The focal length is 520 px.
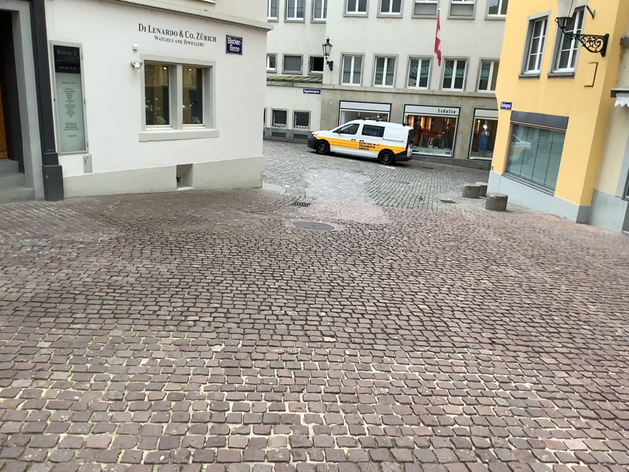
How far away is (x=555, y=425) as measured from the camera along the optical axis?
2.94 metres

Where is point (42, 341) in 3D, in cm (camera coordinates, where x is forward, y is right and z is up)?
(344, -176, -69)

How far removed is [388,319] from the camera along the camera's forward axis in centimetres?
446

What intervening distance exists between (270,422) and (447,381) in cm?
127

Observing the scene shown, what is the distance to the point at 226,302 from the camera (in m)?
4.51

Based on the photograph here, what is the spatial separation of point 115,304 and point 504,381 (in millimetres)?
2978

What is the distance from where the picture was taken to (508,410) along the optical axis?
3051 millimetres

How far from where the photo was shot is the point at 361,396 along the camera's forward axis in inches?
121

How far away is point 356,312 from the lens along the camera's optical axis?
4.57 metres

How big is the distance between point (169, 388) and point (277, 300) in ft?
5.96

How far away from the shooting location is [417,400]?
3.07 metres

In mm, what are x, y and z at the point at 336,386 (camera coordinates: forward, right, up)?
(3174, 166, -910)

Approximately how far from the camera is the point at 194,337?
3.73 m

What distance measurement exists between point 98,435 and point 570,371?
3.13 meters

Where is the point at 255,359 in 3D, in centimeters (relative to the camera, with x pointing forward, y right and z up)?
(346, -36, -81)

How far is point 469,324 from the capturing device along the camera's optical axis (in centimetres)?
455

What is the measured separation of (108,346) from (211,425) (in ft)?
3.83
